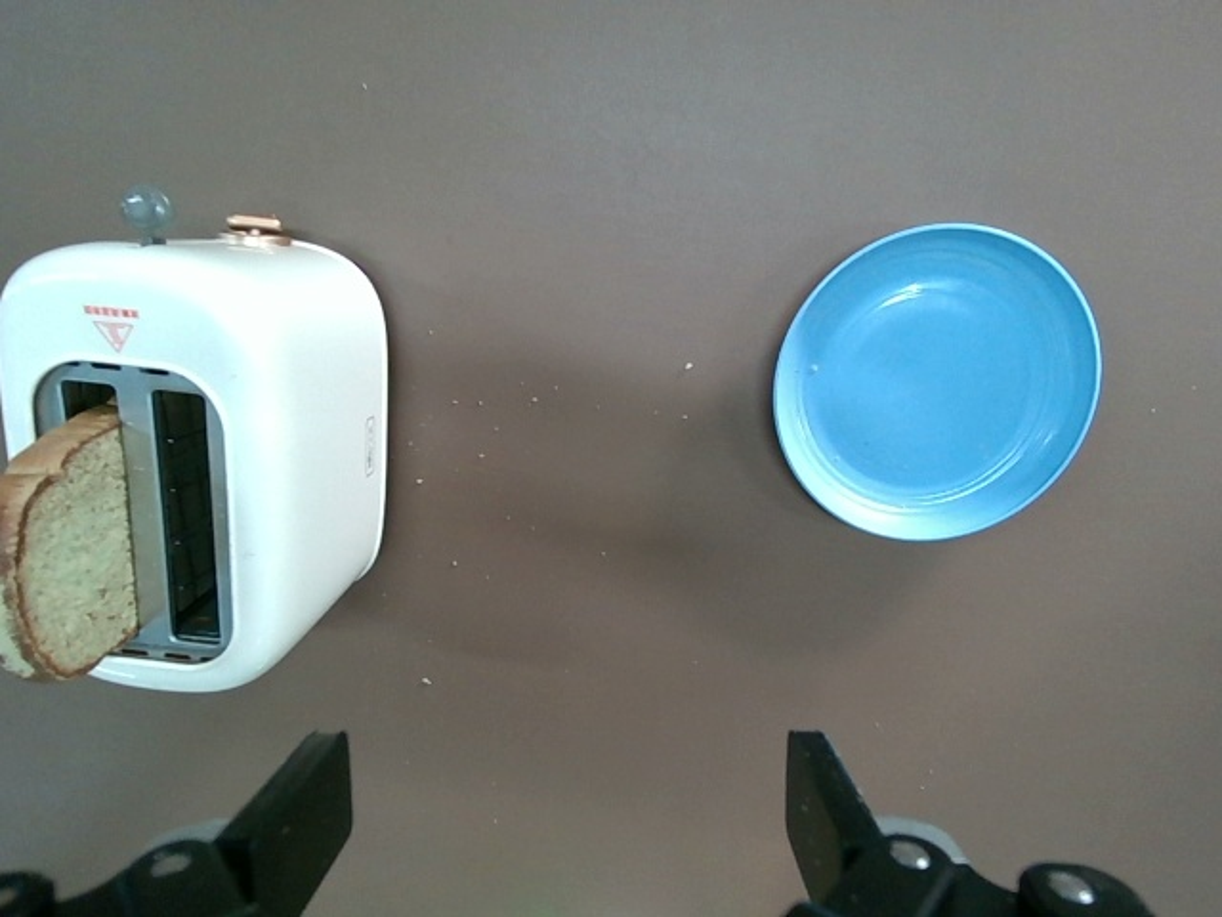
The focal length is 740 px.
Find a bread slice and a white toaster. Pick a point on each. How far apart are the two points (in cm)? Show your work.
Bread slice: pixel (65, 524), depth ≈ 30.9 cm
White toaster: pixel (235, 344), depth ≈ 32.4 cm
Difference in the image plane ≈ 10.1 cm
Depth difference = 32.4 - 30.9 = 1.5 cm
Total distance = √(difference in the image plane² + depth difference²) = √(10.1² + 1.5²) = 10.2 cm
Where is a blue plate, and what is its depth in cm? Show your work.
Pixel: (940, 367)
Opposite edges: (819, 500), (1057, 262)
Apparent size = √((1057 - 819)² + (500 - 262)²) = 337 px
Physical size ≈ 19.6 cm
Depth = focal length × physical size / apparent size = 740 × 19.6 / 337 = 43.0 cm
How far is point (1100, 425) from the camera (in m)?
0.48
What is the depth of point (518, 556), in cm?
52.4
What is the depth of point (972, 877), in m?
0.10
